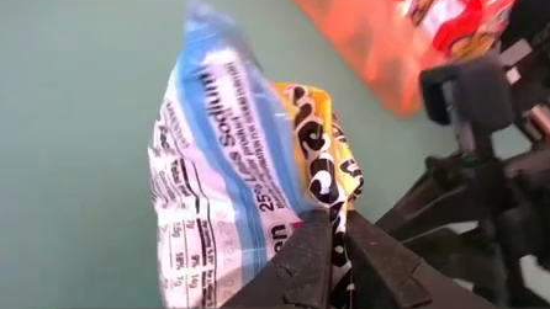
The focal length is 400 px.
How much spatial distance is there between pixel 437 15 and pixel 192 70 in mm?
280

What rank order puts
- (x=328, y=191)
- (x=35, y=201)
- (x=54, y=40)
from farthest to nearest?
1. (x=54, y=40)
2. (x=35, y=201)
3. (x=328, y=191)

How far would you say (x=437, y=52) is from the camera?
0.324 meters

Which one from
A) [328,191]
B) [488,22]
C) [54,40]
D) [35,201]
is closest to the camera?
[328,191]

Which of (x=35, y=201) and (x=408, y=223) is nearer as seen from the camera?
(x=35, y=201)

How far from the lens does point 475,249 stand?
21.6 centimetres

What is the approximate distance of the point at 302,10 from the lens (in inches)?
13.92

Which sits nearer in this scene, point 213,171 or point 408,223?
point 213,171

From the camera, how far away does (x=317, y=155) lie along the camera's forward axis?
10.4 cm

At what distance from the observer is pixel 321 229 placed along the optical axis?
0.090m

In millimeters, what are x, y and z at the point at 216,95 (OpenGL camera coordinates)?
(-15, 15, -104)

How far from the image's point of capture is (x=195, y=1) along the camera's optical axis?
27.4 cm

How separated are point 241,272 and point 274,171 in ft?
0.092

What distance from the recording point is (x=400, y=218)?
0.740ft

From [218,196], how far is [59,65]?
0.443ft

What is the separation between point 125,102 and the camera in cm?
20.5

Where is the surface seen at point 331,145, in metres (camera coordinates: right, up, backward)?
(0.015, 0.002, -0.105)

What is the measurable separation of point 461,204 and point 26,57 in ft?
0.749

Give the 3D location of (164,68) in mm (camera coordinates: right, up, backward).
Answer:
(-62, 49, -230)

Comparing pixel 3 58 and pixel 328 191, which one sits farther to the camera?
pixel 3 58

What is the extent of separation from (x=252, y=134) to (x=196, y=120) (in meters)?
0.016

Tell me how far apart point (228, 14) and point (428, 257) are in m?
0.211

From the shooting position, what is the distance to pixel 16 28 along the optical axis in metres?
0.192
